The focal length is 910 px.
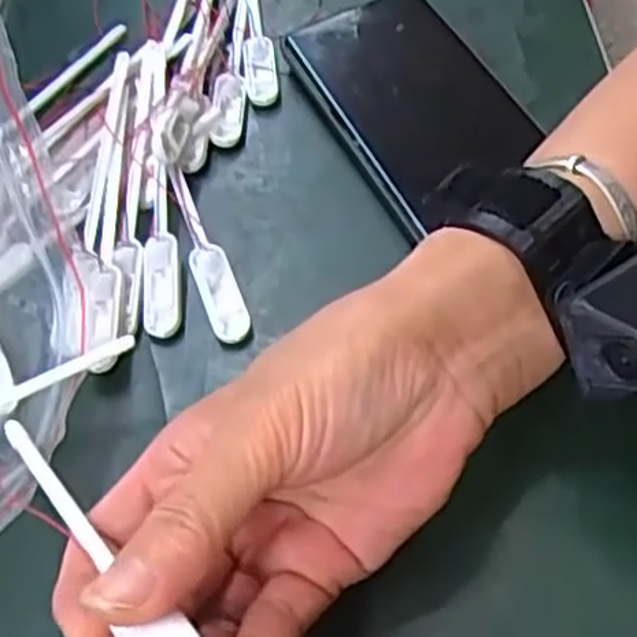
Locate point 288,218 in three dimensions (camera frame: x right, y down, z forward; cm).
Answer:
(-1.3, -4.2, 38.7)

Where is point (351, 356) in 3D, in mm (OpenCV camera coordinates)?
(9, 10, 249)

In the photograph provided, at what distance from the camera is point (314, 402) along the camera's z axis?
24.4 cm

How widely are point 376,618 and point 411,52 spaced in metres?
0.255

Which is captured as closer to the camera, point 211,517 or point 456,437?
point 211,517

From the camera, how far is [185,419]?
27.7 cm

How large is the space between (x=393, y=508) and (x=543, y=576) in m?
0.058

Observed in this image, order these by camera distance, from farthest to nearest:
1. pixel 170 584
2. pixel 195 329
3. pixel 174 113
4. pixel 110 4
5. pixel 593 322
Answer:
pixel 110 4
pixel 174 113
pixel 195 329
pixel 593 322
pixel 170 584

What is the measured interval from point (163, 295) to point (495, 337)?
0.478 ft

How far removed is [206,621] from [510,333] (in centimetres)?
12.1

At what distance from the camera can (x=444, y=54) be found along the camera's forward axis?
0.414m

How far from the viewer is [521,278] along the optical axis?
275 millimetres

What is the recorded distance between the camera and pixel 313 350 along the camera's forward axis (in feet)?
0.834

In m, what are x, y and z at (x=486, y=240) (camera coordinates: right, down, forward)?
(0.051, -0.024, 0.276)

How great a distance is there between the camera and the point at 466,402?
0.265m

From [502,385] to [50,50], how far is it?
1.093 ft

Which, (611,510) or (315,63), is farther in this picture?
(315,63)

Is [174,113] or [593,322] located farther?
[174,113]

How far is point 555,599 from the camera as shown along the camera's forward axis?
0.922ft

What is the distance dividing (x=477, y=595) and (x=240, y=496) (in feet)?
0.305

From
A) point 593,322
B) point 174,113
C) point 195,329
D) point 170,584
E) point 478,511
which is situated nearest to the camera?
point 170,584

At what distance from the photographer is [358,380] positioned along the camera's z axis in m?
0.247

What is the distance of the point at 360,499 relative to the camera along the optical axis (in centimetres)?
26.9
